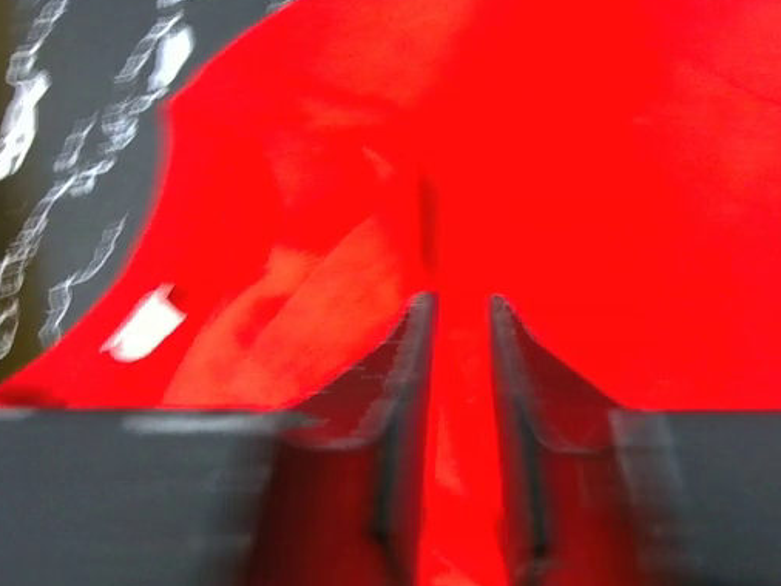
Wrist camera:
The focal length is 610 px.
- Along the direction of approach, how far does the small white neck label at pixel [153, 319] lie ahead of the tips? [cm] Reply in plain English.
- Looks like 5.1 cm.
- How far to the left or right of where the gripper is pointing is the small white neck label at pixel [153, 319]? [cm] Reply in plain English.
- Maybe 12.7 cm left.
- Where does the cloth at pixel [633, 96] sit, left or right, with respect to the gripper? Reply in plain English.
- Right, that's it.
